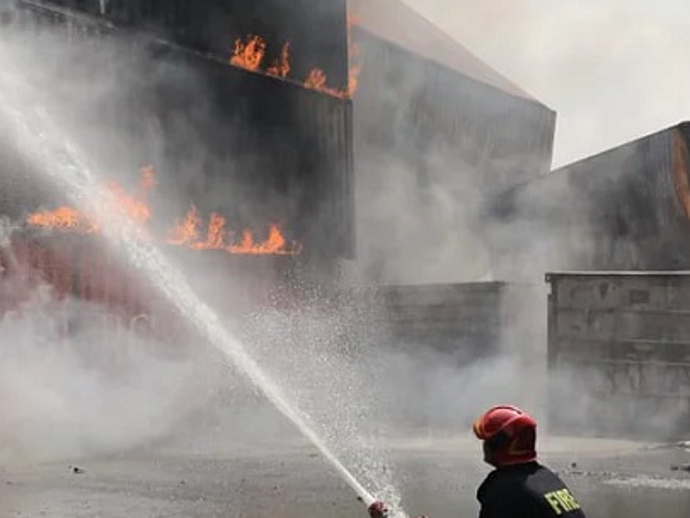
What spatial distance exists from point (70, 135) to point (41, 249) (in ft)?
5.44

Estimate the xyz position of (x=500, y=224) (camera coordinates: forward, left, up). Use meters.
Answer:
(22.12, -2.87, 0.67)

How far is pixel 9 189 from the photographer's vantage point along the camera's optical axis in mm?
11736

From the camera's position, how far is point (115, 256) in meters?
13.0

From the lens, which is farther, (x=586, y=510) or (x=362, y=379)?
(x=362, y=379)

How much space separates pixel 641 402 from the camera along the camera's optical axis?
45.3ft

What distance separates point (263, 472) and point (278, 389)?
230 inches

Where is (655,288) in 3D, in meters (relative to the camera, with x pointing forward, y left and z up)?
(13.85, -3.53, -0.34)

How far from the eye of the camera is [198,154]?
14697 mm

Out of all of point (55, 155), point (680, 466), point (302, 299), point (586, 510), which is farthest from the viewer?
point (302, 299)

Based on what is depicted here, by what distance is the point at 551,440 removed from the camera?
13.4 metres

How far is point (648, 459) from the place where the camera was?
11.2 metres

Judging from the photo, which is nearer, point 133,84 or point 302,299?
point 133,84

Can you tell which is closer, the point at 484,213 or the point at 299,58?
the point at 299,58

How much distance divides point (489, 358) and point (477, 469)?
226 inches

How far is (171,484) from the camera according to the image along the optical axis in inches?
356

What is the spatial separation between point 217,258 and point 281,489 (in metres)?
6.58

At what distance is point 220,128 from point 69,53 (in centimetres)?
288

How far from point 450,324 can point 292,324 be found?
2.19 metres

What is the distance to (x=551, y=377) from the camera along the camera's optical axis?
566 inches

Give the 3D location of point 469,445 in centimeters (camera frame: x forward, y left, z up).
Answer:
(1271, -132, -203)

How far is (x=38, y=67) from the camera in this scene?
12399mm

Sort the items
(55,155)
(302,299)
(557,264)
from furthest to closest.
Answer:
(557,264) → (302,299) → (55,155)
